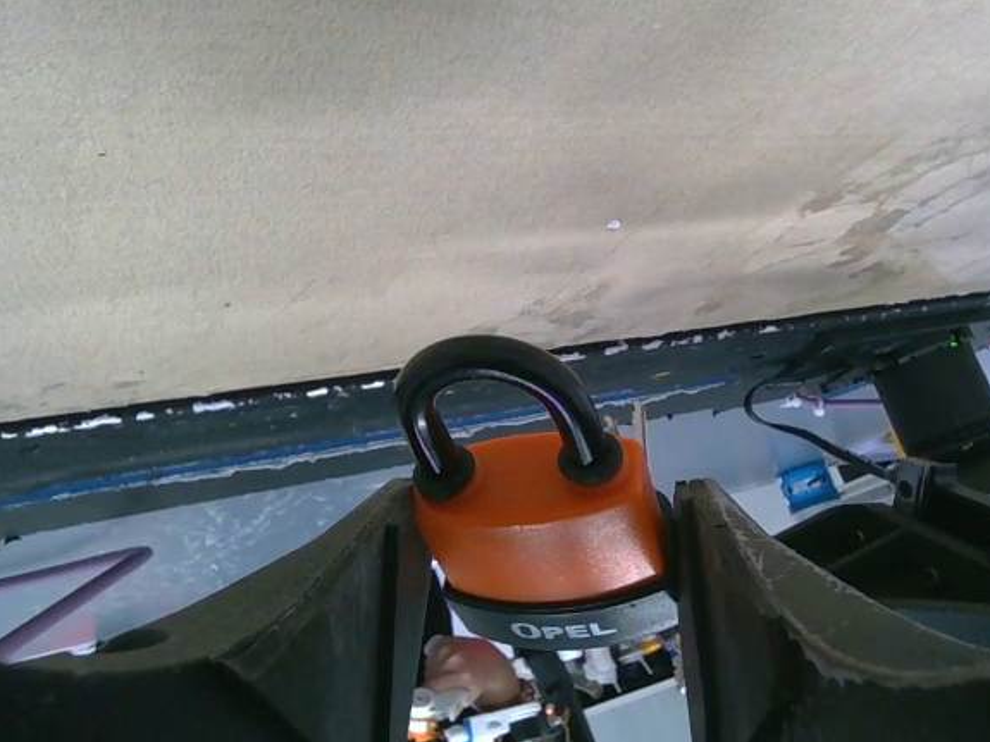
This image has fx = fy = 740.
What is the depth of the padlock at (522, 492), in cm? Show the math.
Physical size ≈ 3.9 cm
Endpoints: (414, 509), (647, 473)
Apparent size = √((647 − 414)² + (509 − 473)²) = 236 px
Distance = focal length × physical size / apparent size = 740 × 3.9 / 236 = 12.2 cm
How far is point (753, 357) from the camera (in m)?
0.407
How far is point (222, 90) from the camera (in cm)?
13.6
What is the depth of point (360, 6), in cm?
12.8
